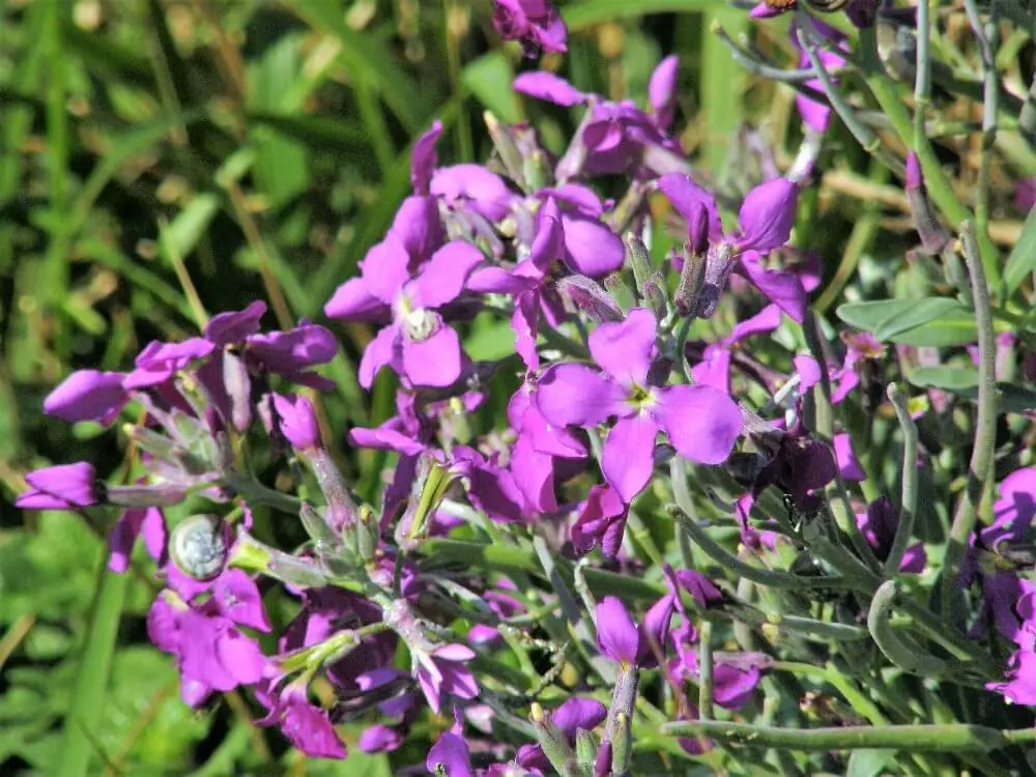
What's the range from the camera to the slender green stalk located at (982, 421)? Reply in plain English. Depth: 28.4 centimeters.
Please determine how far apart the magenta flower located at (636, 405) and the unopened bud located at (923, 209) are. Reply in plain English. About 8.0 centimeters apart.
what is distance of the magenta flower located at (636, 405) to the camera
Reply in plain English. Estimated at 25.9 centimeters.
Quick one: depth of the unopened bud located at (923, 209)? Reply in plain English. Depth: 31.5 centimeters.
